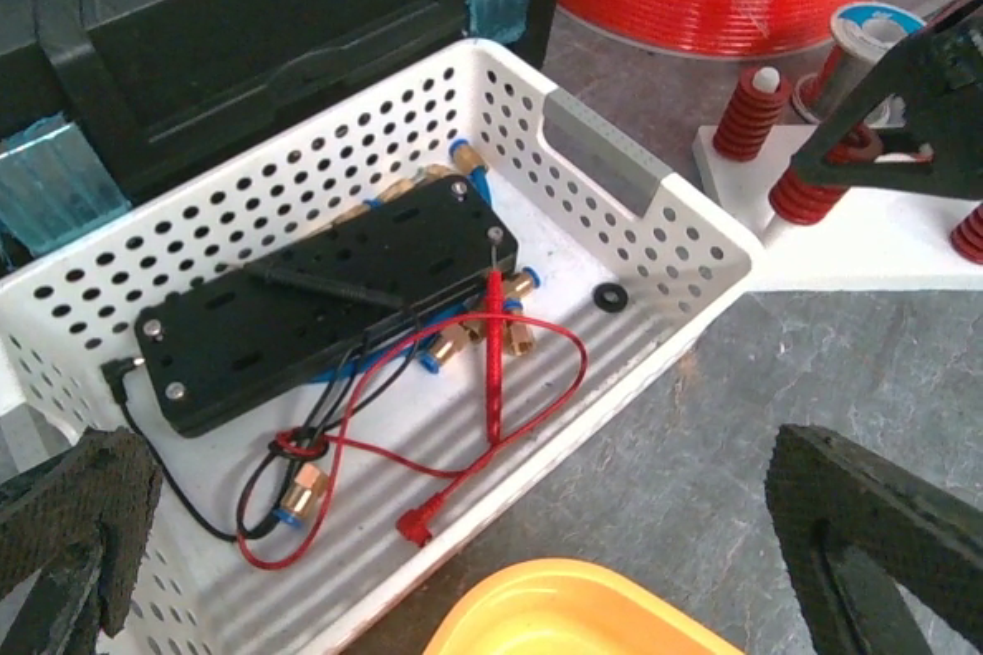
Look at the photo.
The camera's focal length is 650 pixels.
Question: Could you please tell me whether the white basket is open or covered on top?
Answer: Open on top

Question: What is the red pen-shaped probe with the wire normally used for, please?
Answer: Taking electrical measurements

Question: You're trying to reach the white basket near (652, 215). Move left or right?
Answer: Right, I think.

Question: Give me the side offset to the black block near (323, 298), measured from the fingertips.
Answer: Just about 78 millimetres to the left.

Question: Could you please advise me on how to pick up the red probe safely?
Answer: Grip it by its red plastic handle, keep clear of the metal tip, and avoid tugging on the tangled wires.

